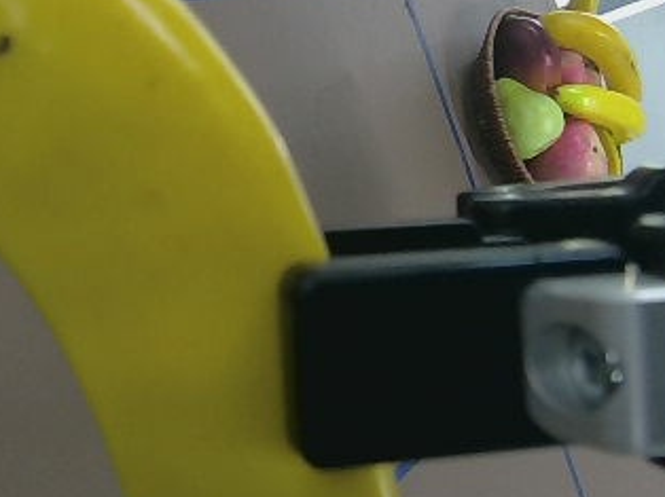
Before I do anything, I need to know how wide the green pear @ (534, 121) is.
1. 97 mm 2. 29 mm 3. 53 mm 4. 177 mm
3
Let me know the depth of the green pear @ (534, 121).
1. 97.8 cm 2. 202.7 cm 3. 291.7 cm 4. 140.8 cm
1
